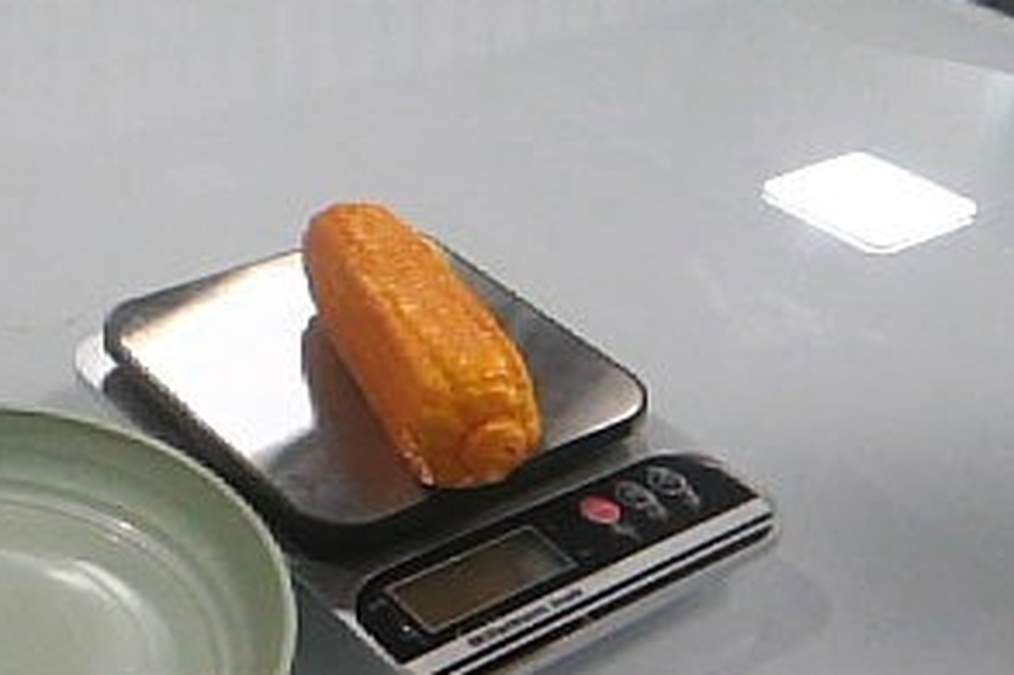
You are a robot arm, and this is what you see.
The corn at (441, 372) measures 5 cm across.
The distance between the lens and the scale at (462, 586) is 48 cm.
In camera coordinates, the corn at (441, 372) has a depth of 48 cm.
